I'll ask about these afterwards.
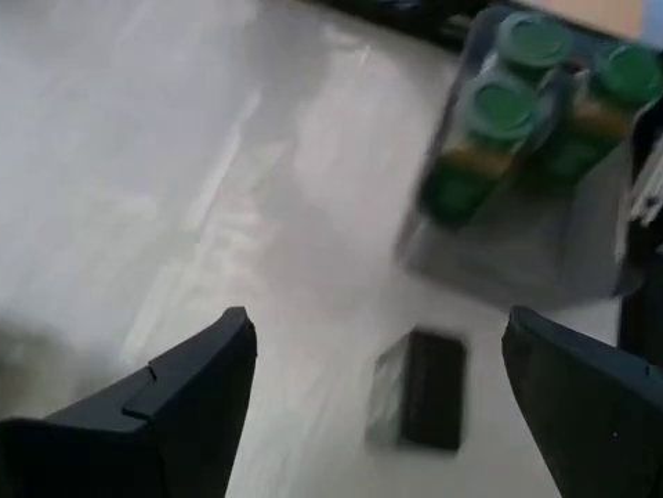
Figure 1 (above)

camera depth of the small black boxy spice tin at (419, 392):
8.2 inches
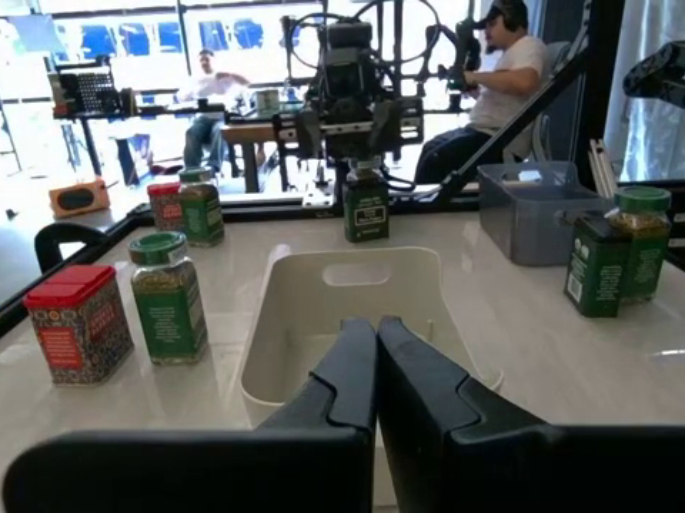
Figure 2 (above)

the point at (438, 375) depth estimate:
2.9 inches
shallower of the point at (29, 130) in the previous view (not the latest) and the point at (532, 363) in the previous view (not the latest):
The point at (532, 363) in the previous view (not the latest)
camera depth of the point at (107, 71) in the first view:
14.3 inches
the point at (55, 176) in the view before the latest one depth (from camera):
12.7 inches
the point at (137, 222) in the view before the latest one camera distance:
12.4 inches
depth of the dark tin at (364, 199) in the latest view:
24.1 inches
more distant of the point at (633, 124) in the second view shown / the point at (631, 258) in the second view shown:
The point at (633, 124) in the second view shown
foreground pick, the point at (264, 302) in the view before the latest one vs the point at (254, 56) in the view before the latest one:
The point at (264, 302) in the view before the latest one
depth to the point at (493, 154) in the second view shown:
31.5 inches
